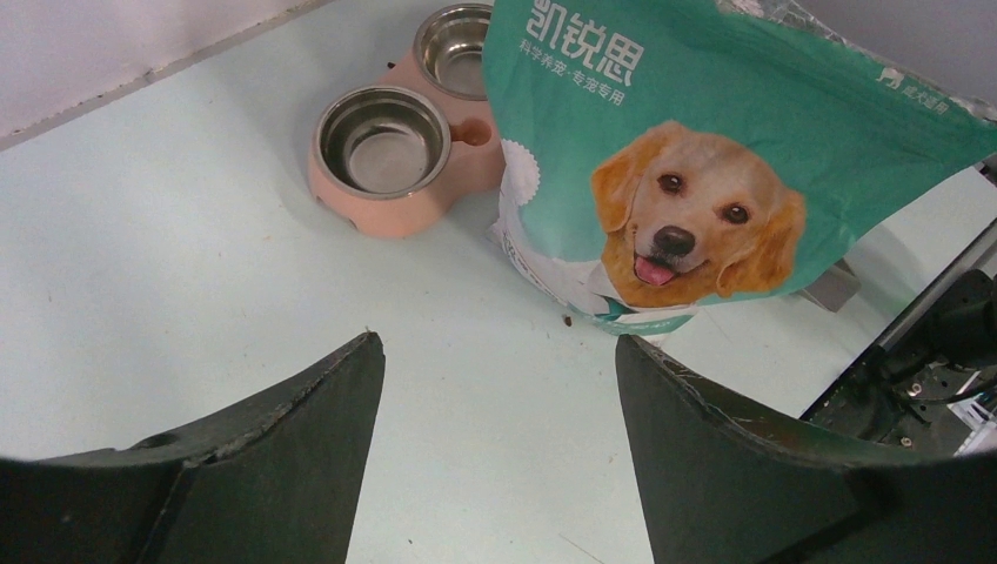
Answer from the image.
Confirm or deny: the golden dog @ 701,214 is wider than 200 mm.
No.
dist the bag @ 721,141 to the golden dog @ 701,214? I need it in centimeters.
About 4.1 cm.
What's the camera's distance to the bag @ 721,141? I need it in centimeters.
About 24.1 cm.
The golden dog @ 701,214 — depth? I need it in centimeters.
About 26.8 cm.
